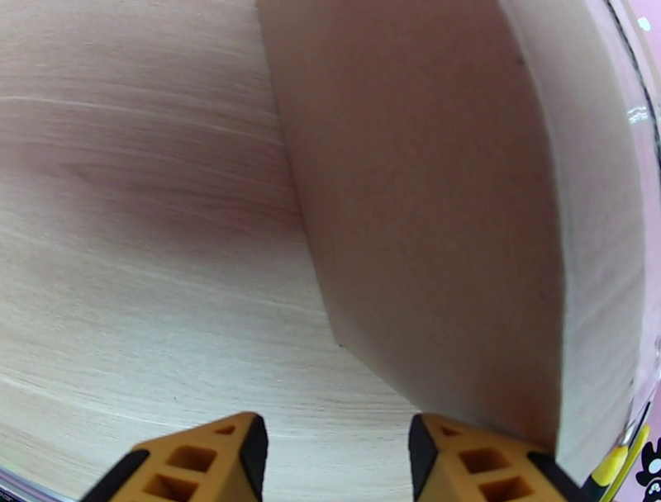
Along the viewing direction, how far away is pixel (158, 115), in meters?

roughly 0.161 m

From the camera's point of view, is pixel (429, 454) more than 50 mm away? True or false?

true

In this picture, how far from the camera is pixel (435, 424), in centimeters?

roughly 7.9 cm

